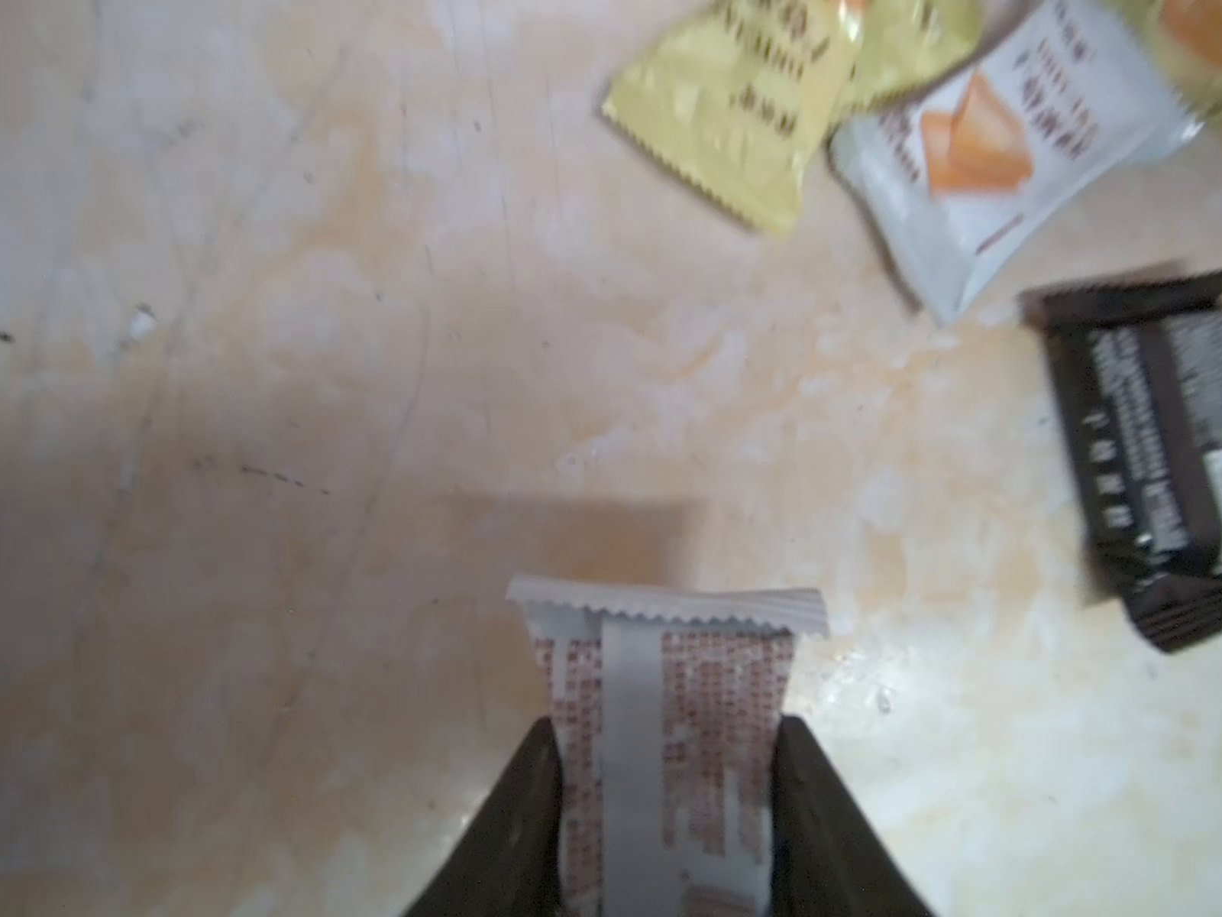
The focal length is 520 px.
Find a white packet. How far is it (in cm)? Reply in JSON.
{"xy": [965, 163], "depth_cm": 12.6}
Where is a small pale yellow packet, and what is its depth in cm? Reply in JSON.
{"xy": [726, 100], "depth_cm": 12.1}
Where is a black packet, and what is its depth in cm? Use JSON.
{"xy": [1184, 501], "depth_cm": 13.1}
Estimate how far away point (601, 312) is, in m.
0.135
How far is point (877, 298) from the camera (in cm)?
14.2
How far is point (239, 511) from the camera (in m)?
0.123
